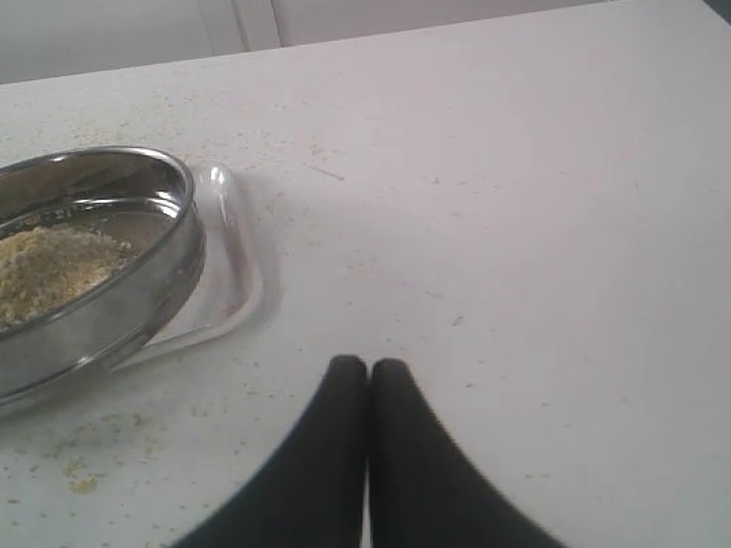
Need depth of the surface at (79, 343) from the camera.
328 millimeters from the camera.
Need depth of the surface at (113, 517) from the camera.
303 millimeters from the camera.
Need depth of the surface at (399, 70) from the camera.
604 millimeters from the camera.
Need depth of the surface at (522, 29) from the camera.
627 millimeters from the camera.
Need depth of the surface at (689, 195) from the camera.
406 millimeters from the camera.
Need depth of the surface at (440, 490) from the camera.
78 millimeters from the camera.
